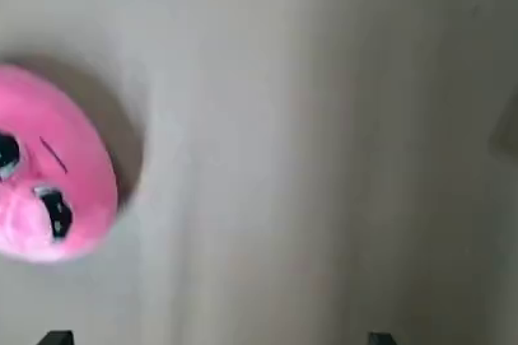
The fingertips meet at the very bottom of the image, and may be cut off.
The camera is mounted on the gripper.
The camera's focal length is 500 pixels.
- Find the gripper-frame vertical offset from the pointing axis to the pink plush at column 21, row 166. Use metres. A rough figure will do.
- up: 0.03 metres
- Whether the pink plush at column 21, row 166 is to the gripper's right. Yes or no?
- no
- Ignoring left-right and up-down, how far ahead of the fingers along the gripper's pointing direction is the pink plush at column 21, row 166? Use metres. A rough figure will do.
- around 0.23 metres
